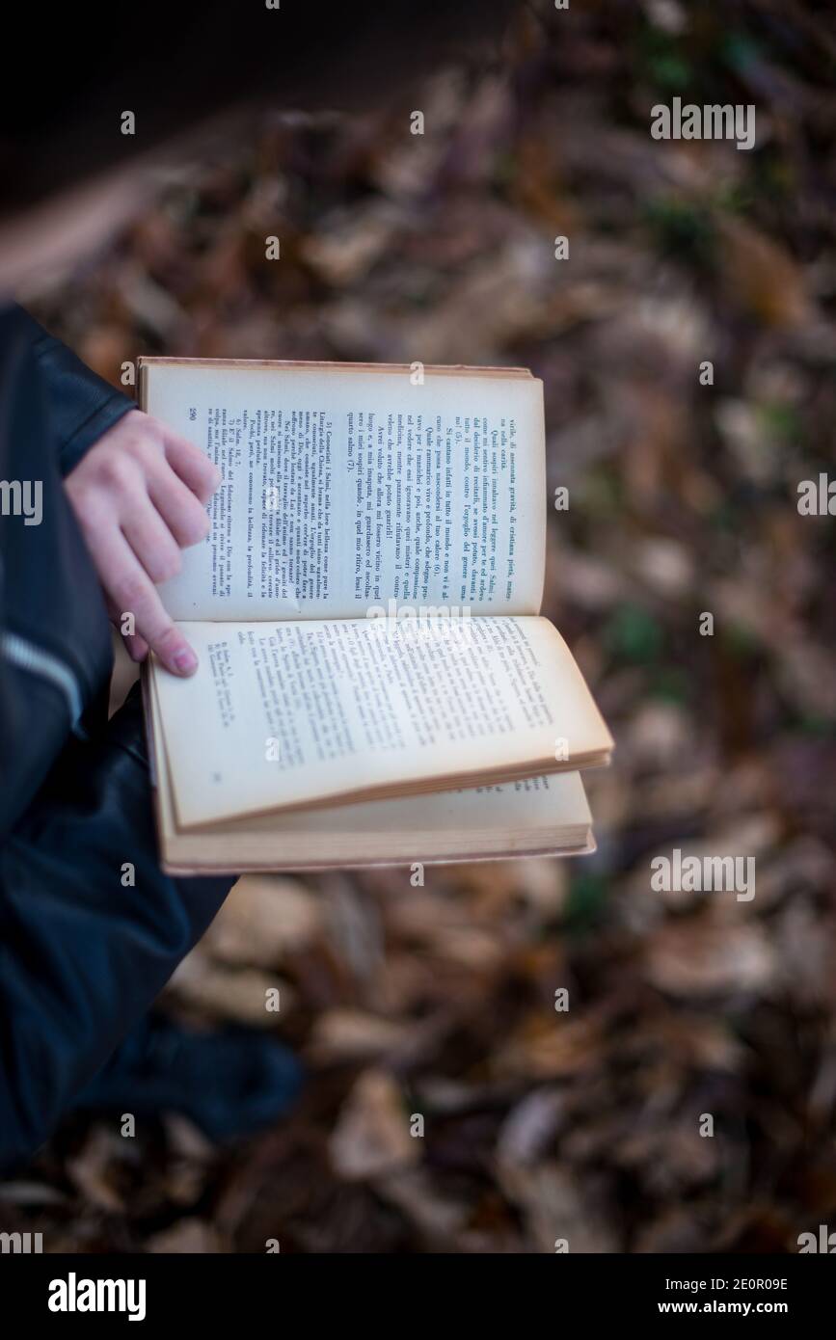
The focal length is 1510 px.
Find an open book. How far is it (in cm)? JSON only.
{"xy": [364, 624], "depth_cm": 65.6}
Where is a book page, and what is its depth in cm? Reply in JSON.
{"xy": [368, 713], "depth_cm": 60.3}
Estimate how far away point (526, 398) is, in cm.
66.7
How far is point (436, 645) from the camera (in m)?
0.641
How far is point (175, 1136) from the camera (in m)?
0.841
